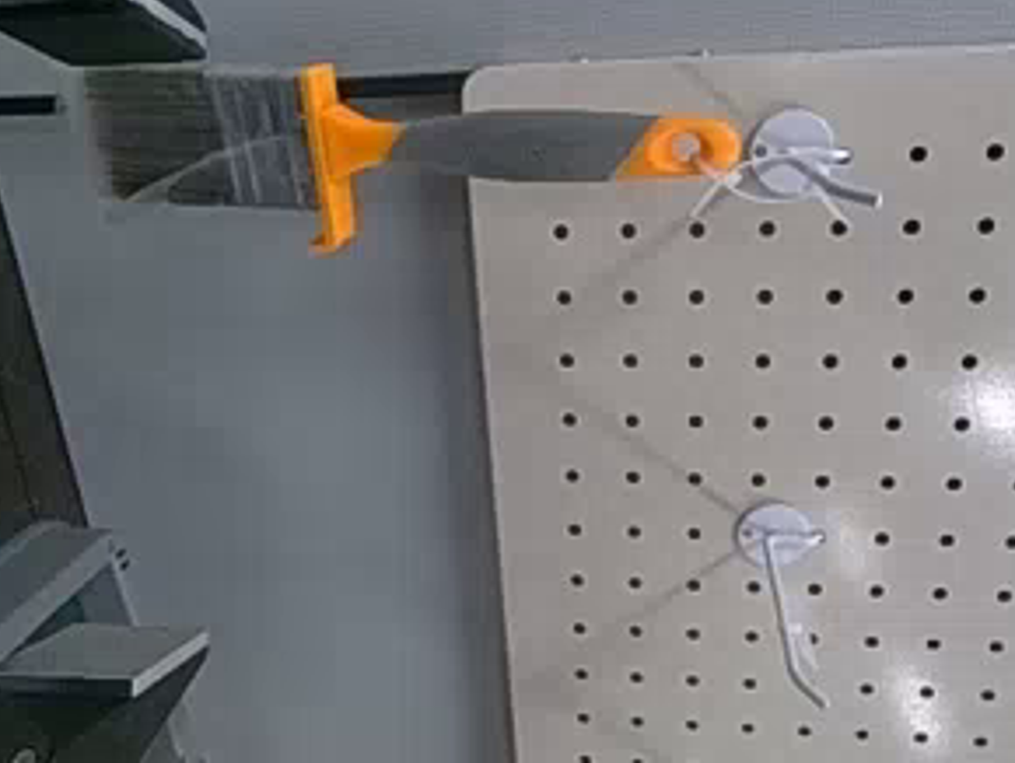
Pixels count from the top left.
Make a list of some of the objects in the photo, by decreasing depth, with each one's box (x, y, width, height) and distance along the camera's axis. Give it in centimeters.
1. white pegboard hook: [735, 504, 91, 206]; 35.4 cm
2. orange and grey paintbrush: [77, 63, 665, 189]; 26.5 cm

